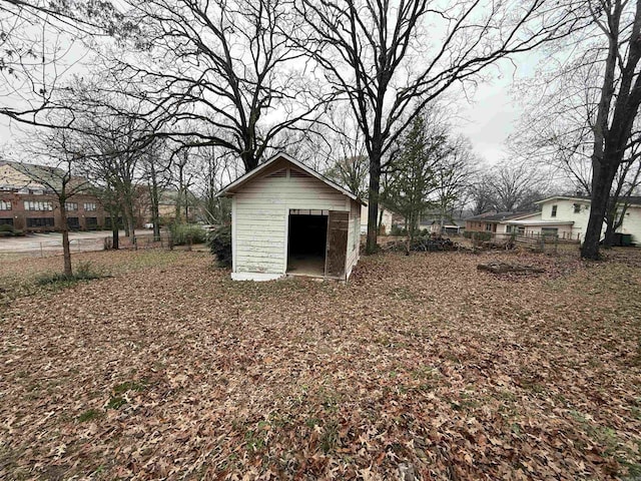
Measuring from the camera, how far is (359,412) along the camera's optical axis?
326cm

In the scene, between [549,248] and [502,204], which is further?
[502,204]

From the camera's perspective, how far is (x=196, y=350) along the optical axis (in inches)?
196

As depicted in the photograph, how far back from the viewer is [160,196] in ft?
87.1

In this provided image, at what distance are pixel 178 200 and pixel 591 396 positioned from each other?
2712cm

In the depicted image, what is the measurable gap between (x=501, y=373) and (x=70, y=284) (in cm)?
1269

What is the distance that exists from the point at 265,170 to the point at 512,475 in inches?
341

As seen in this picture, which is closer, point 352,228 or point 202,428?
point 202,428

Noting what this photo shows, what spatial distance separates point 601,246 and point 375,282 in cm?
2256

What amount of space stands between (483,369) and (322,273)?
632 cm

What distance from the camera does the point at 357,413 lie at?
3.24 metres

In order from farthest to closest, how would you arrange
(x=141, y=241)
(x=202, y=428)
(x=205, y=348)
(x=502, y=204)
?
(x=502, y=204), (x=141, y=241), (x=205, y=348), (x=202, y=428)

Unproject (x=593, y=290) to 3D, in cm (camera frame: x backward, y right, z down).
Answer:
(-769, 812, 147)

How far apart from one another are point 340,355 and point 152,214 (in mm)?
28145

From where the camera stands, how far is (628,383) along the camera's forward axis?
3.64 metres

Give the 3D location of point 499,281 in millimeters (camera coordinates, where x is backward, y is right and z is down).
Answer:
(-9242, 6389, 1449)

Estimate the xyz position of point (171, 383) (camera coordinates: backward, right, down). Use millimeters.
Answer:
(-4047, -2327, 2233)

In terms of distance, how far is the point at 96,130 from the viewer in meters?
9.55

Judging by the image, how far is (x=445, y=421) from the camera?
10.0 feet

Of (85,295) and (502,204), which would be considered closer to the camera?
(85,295)

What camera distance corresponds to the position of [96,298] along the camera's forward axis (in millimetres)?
7797

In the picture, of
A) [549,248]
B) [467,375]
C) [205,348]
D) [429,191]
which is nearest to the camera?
[467,375]

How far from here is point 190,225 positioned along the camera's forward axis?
23.7 metres
